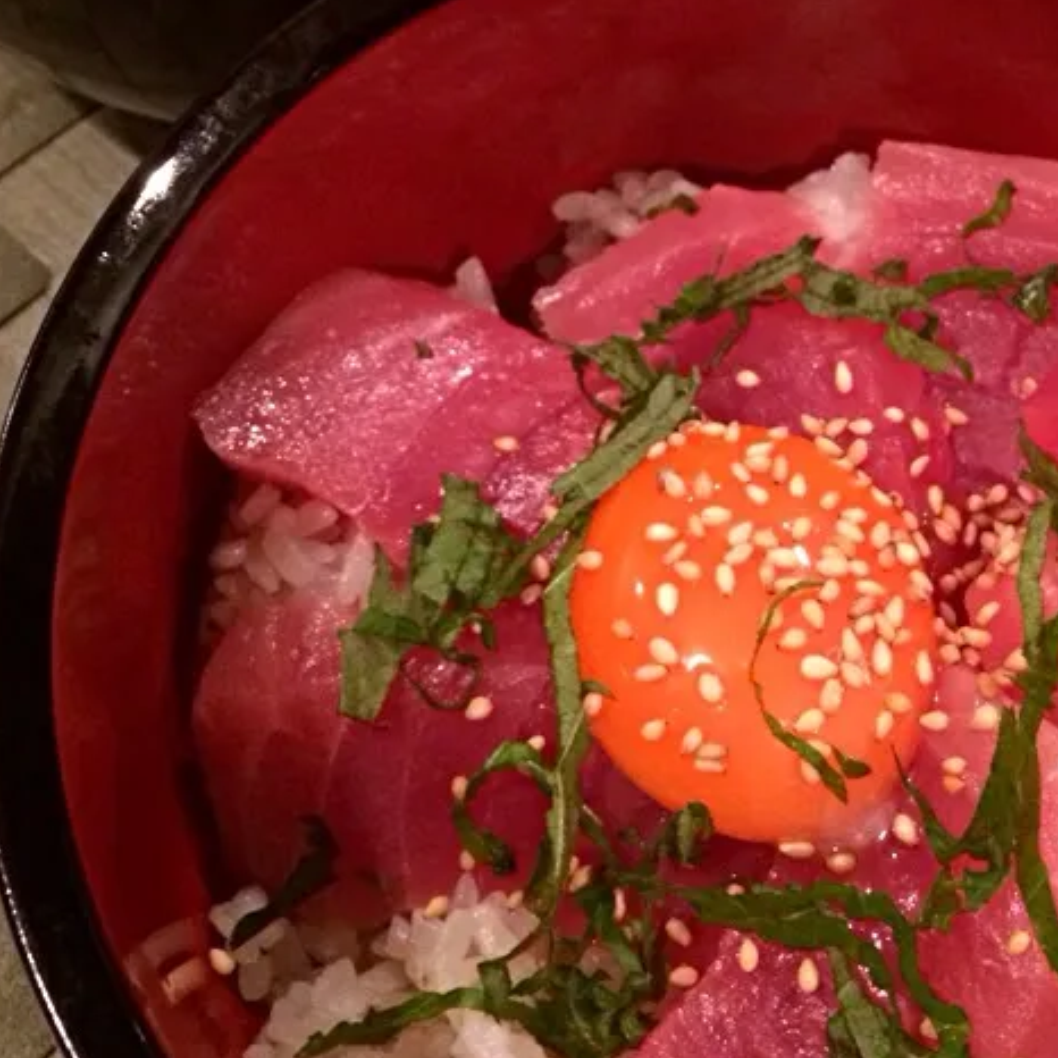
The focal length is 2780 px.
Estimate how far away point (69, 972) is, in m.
0.22
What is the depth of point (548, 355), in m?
0.28
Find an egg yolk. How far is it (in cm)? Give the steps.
Pixel: (748, 625)
Edge pixels: (702, 421), (807, 838)
Apparent size = √((807 - 702)² + (838 - 421)²) = 430 px
True size ≈ 4.1 cm
Distance = focal length · true size / apparent size = 2780 · 4.1 / 430 = 26.5 cm
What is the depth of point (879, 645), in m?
0.26
